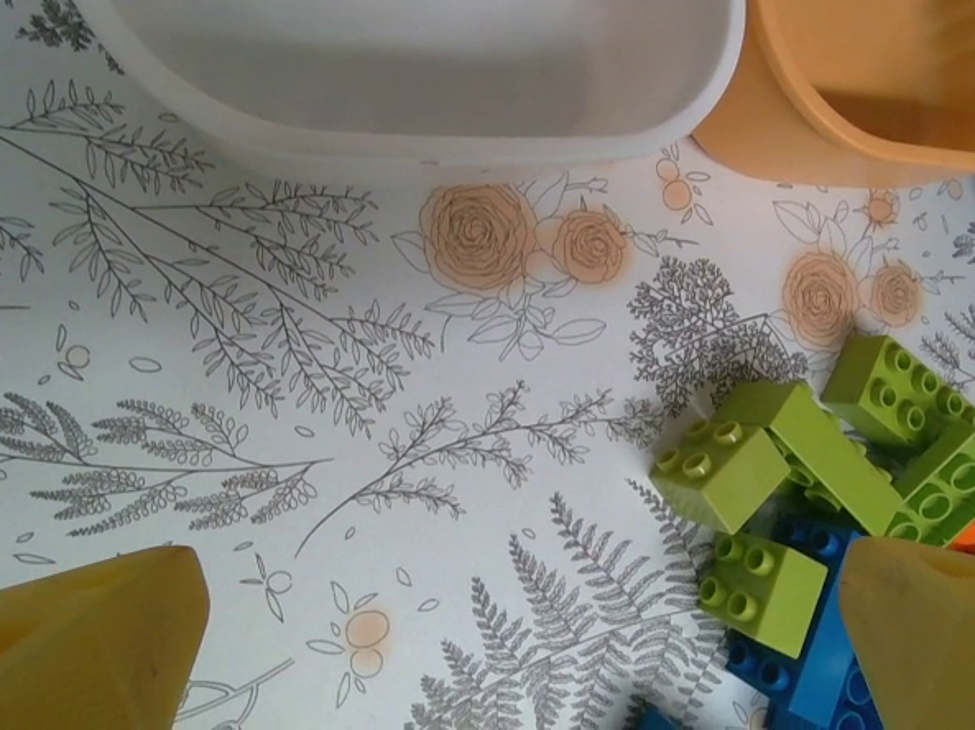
Would a small pan to the left move the blue lego at 806,684 closer to the edge of the picture?
=> yes
From the wrist camera's view, which side of the blue lego at 806,684 faces toward the gripper: right or left?
=> left
